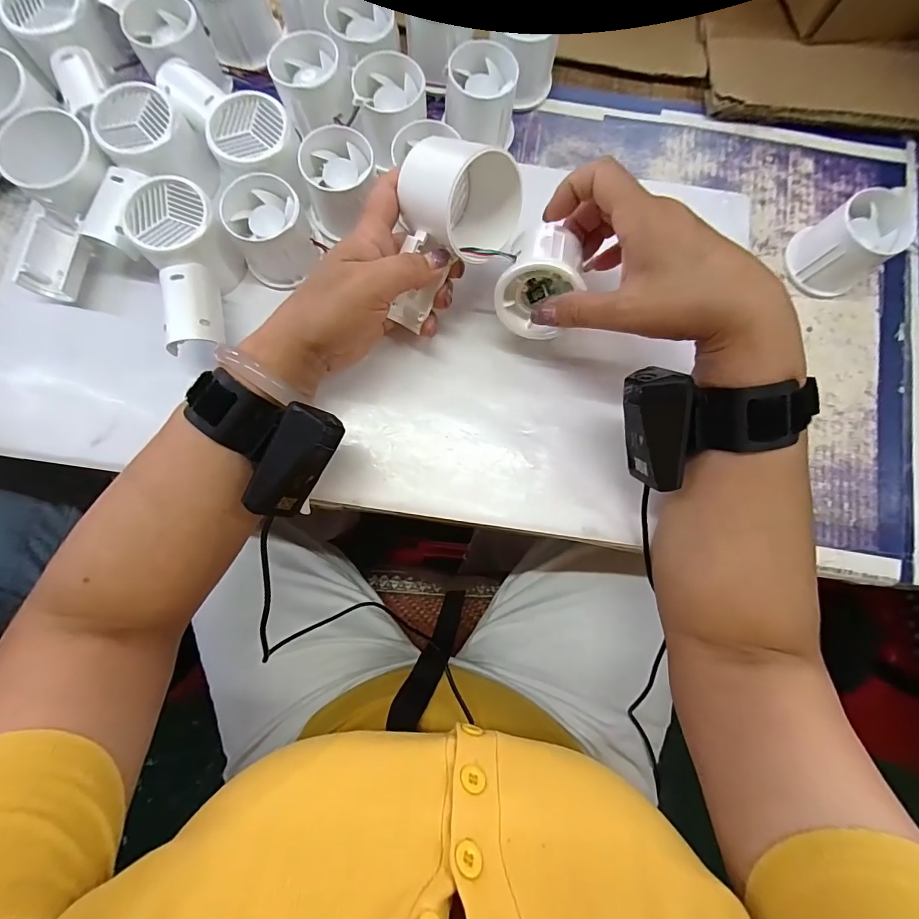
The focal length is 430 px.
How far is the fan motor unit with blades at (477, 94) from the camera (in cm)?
33.1
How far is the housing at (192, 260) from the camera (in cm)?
30.0
